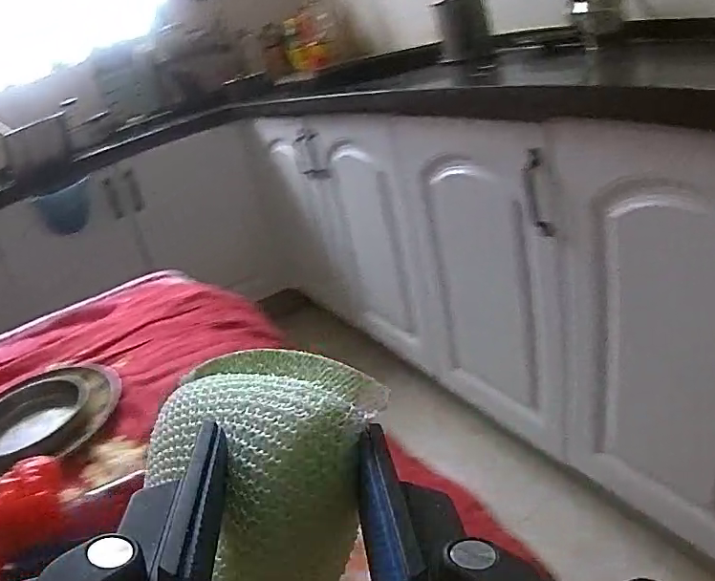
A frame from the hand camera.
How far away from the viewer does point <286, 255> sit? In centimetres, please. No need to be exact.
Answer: Point <286, 255> sits about 192 cm away.
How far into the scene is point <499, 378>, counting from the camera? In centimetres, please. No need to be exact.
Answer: About 110 cm.
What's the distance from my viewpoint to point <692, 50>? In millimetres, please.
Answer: I'd say 782 mm.
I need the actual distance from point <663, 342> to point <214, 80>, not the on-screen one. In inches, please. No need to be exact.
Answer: They're about 76 in apart.
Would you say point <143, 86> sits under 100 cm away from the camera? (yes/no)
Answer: No.
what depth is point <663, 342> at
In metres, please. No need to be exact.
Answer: Around 0.69 m.
